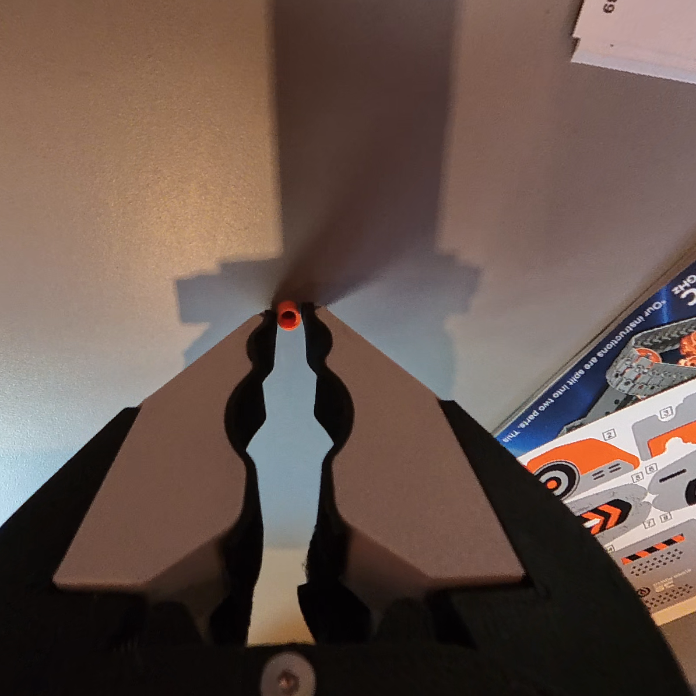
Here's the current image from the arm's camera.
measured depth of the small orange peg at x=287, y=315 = 15.0 cm.
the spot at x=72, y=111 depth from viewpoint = 12.1 cm.
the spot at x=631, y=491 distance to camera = 20.6 cm.
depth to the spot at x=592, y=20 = 13.6 cm.
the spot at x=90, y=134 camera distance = 12.4 cm.
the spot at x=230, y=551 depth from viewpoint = 6.8 cm.
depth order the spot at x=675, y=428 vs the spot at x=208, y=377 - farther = The spot at x=675, y=428.
